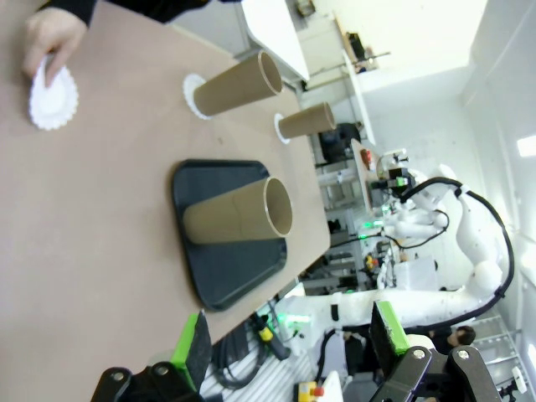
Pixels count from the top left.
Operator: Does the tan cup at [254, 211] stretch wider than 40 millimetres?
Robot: Yes
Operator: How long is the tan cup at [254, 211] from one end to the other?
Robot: 169 millimetres
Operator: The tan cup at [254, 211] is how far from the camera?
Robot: 392 millimetres
